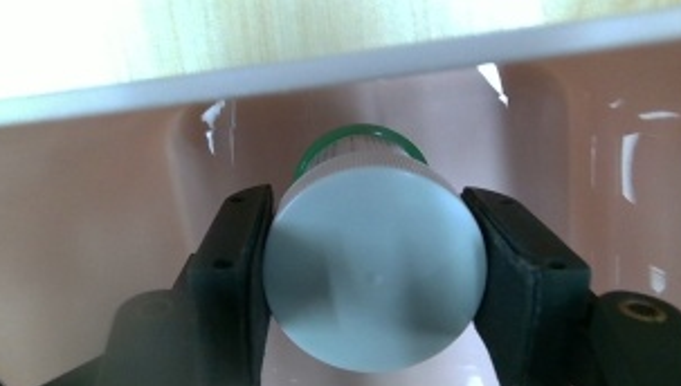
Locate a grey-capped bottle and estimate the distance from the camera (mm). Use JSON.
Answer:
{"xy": [374, 272], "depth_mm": 83}

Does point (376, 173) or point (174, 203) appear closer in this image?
point (376, 173)

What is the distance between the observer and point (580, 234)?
179 millimetres

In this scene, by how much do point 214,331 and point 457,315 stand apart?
41 millimetres

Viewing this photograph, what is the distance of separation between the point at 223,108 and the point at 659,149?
0.153m

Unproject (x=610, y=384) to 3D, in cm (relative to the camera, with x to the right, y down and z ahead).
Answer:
(3.4, 2.4, 6.2)

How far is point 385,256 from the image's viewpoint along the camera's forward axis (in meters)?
0.083

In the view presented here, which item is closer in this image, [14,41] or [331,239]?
[331,239]

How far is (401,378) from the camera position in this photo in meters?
0.200

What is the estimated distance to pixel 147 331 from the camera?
0.207 feet

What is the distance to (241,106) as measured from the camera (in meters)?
0.174

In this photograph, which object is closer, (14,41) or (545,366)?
(545,366)

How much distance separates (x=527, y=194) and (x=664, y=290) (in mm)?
66

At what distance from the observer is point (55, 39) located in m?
0.173

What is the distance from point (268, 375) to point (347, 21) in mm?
144

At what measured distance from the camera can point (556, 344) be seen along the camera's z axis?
74 mm

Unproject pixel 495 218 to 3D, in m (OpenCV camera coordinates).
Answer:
(0.028, 0.005, 0.088)

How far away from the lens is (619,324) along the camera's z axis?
66mm
